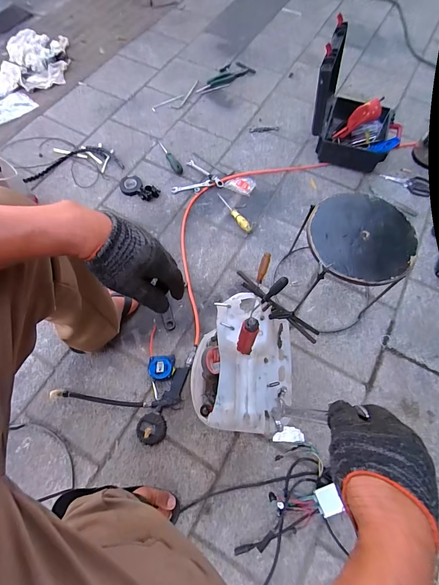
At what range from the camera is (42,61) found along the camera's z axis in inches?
49.71

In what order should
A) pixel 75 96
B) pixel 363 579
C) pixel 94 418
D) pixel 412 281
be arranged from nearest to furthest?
pixel 363 579
pixel 94 418
pixel 412 281
pixel 75 96

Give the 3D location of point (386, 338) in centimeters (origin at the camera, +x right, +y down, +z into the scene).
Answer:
(47.3, 13.0, 84.5)

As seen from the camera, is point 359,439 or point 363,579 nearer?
point 363,579

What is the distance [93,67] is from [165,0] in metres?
0.68

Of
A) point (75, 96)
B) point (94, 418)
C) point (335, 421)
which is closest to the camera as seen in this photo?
point (335, 421)

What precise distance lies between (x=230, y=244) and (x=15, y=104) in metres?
1.05

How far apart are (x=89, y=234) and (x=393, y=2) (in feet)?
7.30

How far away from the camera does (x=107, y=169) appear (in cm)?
108.9

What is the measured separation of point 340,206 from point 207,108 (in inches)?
34.65

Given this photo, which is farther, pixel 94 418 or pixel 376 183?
pixel 376 183

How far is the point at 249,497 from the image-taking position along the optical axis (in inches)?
27.01

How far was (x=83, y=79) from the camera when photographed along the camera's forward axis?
1.26 m

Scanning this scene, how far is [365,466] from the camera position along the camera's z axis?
252 mm

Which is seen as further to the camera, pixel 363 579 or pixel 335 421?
pixel 335 421

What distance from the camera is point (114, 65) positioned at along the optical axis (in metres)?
1.32

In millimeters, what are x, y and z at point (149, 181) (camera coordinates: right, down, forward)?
(-251, -394, 1063)

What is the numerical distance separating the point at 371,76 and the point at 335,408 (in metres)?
1.60

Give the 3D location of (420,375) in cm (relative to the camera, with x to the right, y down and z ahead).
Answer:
(53.5, 22.1, 79.4)

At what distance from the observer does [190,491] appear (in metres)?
0.69

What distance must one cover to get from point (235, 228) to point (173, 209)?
225 millimetres

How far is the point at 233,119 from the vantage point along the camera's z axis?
1.19m

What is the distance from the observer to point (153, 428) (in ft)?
2.33
